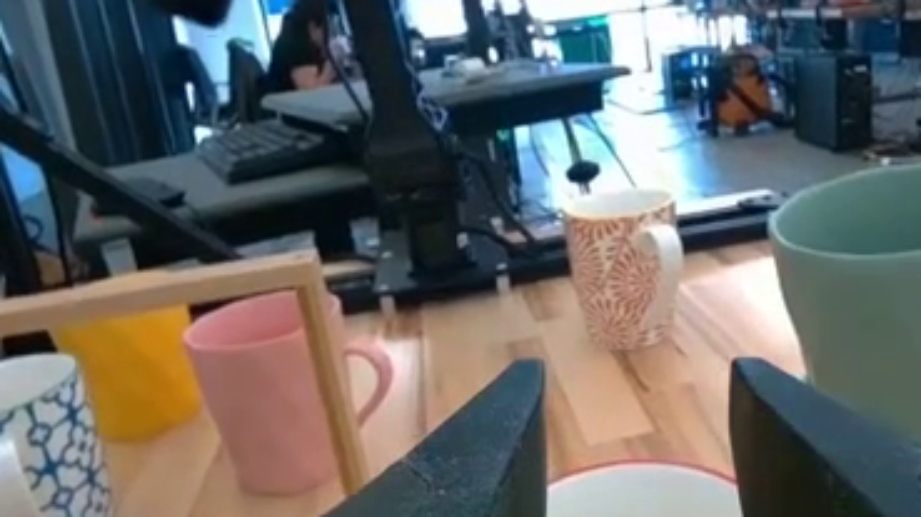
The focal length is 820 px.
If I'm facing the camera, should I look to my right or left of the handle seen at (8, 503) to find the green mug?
Left

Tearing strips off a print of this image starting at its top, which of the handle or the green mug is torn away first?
The green mug

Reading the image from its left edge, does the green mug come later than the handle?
Yes

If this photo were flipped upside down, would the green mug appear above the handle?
No

